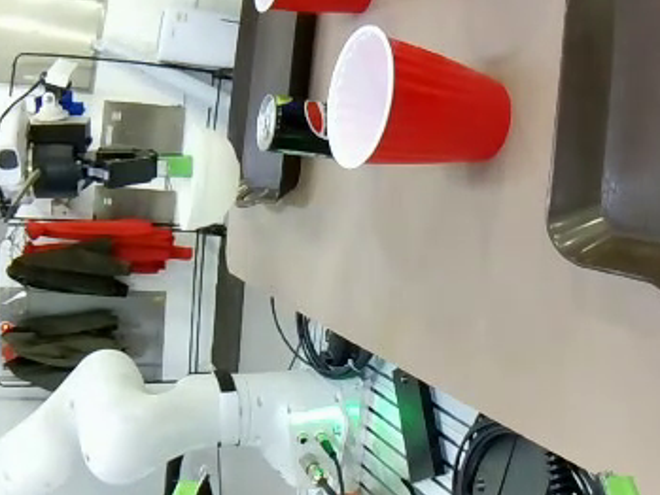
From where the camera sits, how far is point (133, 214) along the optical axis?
403.9 cm

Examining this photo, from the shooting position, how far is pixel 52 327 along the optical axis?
403.1cm

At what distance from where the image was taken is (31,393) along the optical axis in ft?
13.298

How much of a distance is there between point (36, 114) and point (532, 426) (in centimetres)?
59.6

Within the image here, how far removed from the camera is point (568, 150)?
382mm

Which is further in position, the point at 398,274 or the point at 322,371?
the point at 322,371

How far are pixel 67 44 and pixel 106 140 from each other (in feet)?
2.030

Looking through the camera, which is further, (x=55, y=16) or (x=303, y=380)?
(x=55, y=16)

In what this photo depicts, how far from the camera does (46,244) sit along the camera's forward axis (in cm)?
380.9

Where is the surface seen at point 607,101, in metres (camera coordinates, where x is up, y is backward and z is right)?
(0.089, -0.377, 0.162)

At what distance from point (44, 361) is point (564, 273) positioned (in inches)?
160.84

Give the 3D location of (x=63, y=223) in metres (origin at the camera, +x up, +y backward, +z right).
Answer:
(0.153, -3.786, -1.546)

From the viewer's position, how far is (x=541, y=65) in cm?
44.1

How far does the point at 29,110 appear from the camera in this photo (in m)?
0.686

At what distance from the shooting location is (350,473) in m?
0.968

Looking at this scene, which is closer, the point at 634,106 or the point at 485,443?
the point at 634,106

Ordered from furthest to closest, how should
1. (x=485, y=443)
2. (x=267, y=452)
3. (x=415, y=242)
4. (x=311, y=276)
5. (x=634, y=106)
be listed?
(x=267, y=452)
(x=311, y=276)
(x=485, y=443)
(x=415, y=242)
(x=634, y=106)

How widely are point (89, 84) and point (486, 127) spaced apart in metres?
3.727

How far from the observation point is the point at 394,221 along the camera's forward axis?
2.034 ft

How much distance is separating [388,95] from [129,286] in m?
4.013

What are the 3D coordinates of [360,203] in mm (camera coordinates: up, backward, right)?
(45, -689, 30)

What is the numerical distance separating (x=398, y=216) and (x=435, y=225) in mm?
66

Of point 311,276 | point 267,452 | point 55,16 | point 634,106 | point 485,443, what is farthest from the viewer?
point 55,16
